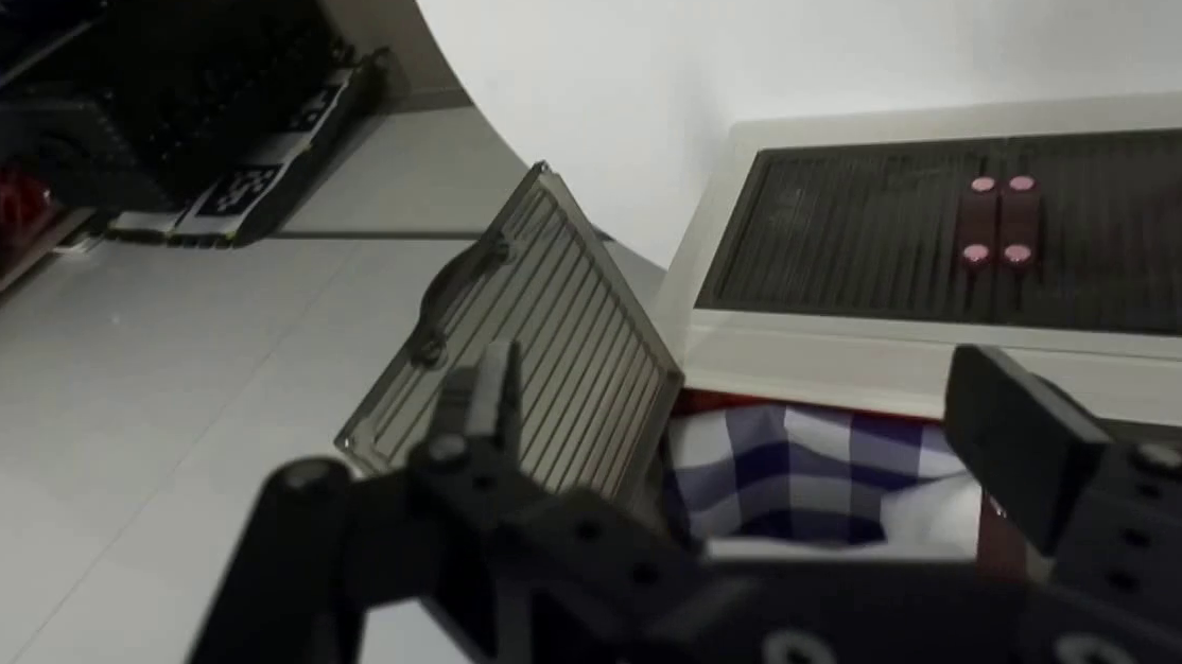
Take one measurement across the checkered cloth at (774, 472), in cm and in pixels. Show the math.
Real size ~ 17.7 cm
Edge pixels: (668, 468), (933, 480)
Size in the image = sqrt((933 - 668)**2 + (480 - 468)**2) = 265 px
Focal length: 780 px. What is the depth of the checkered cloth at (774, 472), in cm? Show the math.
Depth = focal length * real size / size in the image = 780 * 17.7 / 265 = 52.1 cm
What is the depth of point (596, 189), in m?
0.890
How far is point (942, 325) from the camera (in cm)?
49.0
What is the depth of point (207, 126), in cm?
173.9
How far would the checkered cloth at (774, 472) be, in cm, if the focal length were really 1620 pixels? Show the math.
Depth = focal length * real size / size in the image = 1620 * 17.7 / 265 = 108.2 cm
